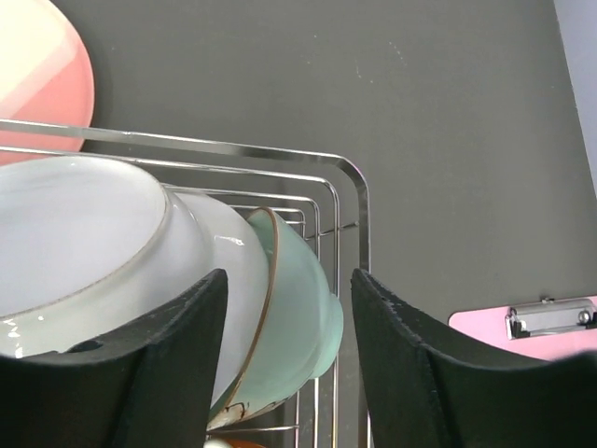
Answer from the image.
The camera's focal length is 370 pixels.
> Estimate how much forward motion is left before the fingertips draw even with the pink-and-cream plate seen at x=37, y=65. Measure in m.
0.195 m.
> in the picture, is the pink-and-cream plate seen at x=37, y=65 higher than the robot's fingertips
Yes.
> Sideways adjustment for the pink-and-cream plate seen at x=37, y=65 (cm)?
Just about 19.7 cm left.
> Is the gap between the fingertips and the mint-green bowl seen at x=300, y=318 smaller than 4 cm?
yes
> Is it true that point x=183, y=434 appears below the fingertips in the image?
Yes.
